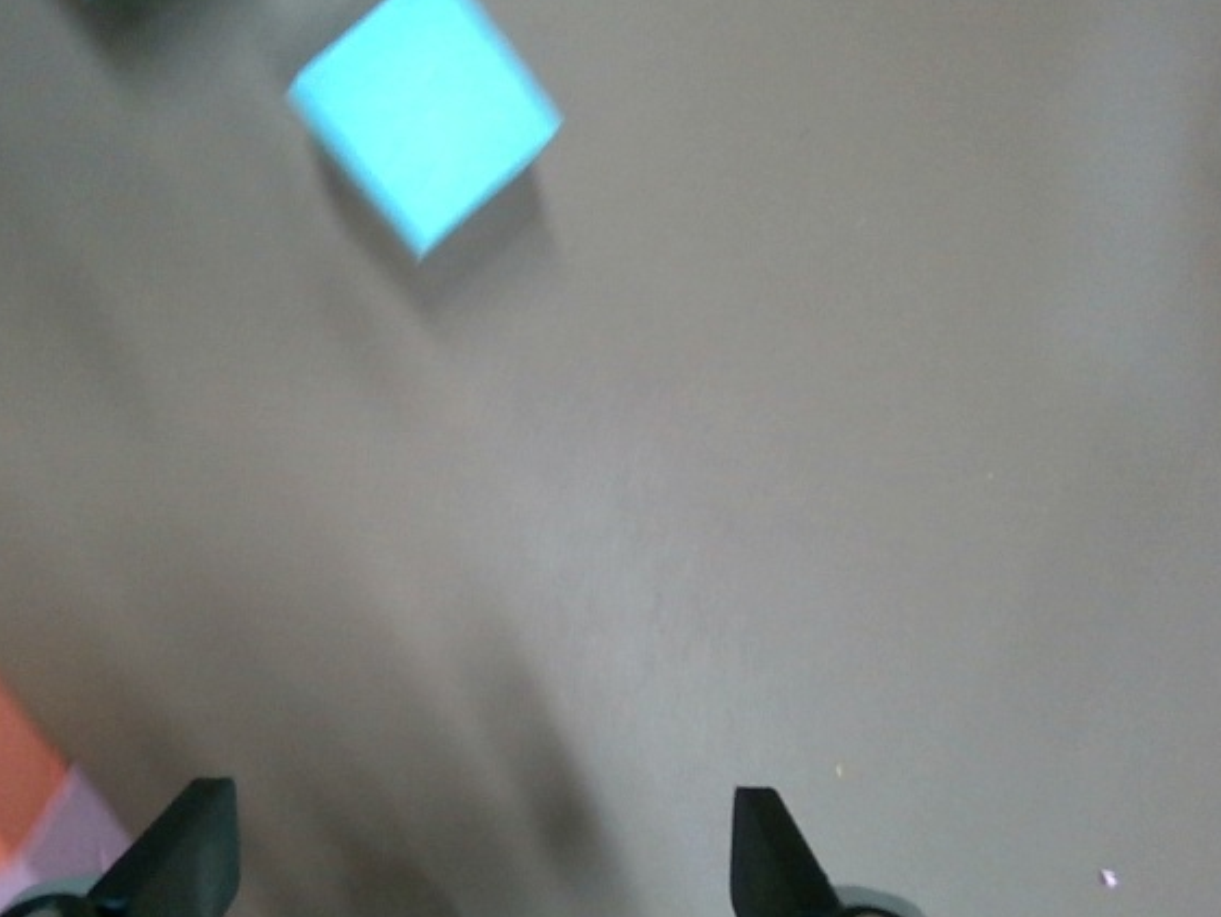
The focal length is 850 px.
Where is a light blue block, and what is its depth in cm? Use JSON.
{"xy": [424, 101], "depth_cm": 25.9}
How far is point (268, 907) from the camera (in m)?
0.381
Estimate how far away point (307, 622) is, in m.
0.352
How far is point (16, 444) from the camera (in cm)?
31.7
